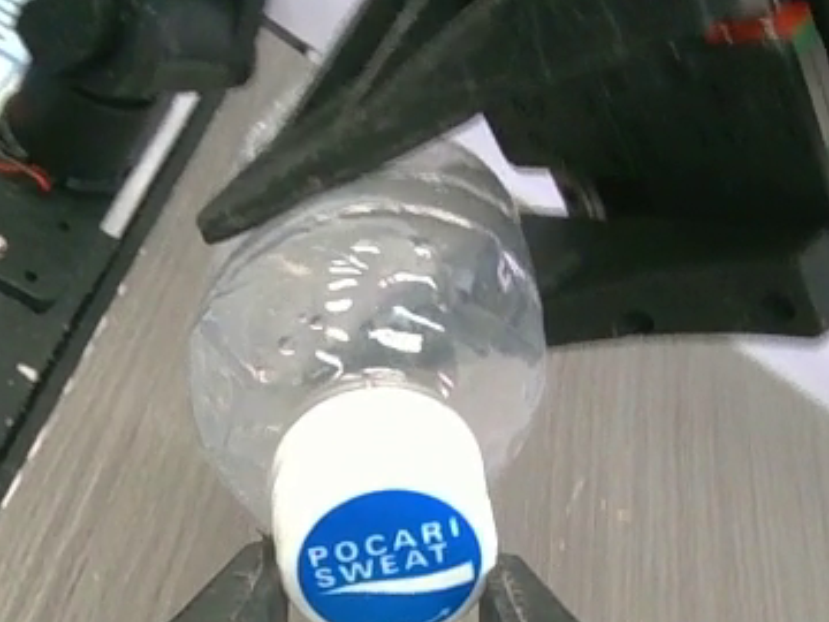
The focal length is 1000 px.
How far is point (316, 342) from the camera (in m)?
0.16
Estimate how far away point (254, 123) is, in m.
0.63
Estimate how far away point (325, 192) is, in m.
0.20
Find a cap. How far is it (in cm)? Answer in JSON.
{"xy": [385, 528], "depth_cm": 12.6}
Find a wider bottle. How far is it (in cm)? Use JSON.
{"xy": [371, 321], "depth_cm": 16.2}
